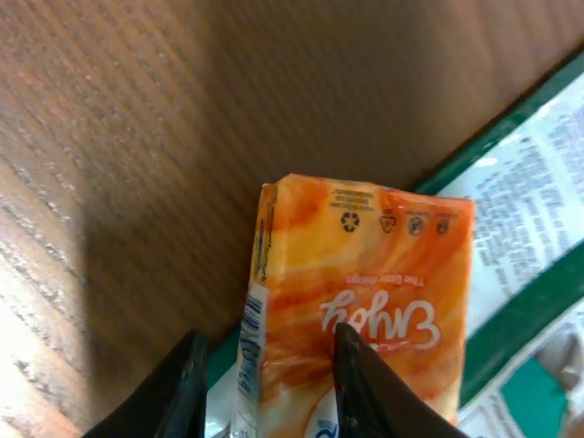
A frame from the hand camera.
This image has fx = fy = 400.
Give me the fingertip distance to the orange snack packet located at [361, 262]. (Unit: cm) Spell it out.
Three centimetres.
